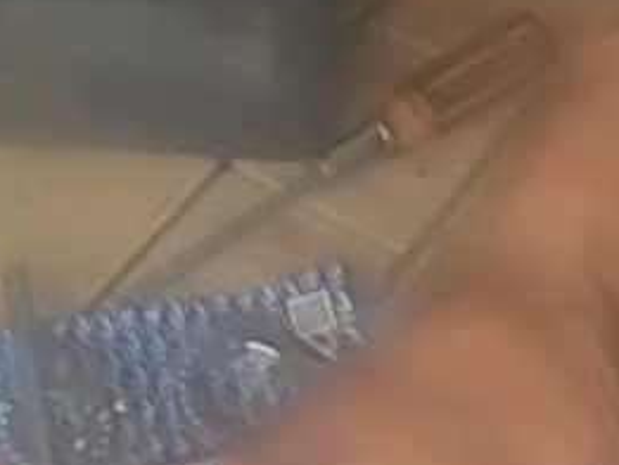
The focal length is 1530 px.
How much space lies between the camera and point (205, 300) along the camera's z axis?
565mm

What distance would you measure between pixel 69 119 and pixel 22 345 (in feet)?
0.33

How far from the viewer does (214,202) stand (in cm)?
60.1

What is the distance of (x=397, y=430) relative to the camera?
25.9 centimetres

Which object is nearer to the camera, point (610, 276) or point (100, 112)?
point (610, 276)

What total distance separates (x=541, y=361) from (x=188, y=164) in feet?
1.16

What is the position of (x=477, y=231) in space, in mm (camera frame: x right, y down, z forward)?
(32, 0, 295)

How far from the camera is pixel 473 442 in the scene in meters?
0.26

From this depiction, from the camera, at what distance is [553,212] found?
0.30 meters

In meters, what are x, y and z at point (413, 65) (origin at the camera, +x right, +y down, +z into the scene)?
(0.042, -0.068, 0.635)

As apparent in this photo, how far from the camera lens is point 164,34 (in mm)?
569

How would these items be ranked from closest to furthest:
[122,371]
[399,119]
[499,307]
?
[499,307] < [122,371] < [399,119]

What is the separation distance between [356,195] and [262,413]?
0.11 m

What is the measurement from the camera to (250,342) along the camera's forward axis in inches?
21.79

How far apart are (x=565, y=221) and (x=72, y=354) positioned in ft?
0.94

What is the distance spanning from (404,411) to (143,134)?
0.36 meters

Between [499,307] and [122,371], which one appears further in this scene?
[122,371]

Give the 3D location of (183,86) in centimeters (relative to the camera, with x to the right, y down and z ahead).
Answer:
(-4.8, -5.6, 58.8)

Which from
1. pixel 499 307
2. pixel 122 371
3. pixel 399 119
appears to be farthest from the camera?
pixel 399 119

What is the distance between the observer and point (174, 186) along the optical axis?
60.7 cm

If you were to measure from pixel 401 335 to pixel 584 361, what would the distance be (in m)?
0.03

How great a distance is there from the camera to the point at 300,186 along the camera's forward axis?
1.966ft

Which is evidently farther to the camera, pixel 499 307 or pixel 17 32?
pixel 17 32
